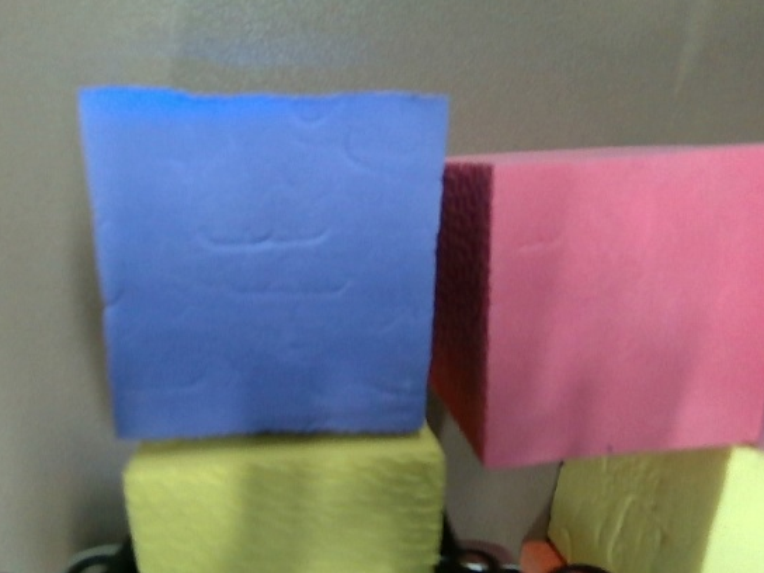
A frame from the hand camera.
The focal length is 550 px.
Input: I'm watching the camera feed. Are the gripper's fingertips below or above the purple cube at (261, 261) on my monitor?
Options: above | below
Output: below
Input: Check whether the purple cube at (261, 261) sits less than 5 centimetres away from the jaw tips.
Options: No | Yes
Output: No
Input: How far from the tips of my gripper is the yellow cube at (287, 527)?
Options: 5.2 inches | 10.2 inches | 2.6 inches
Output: 2.6 inches
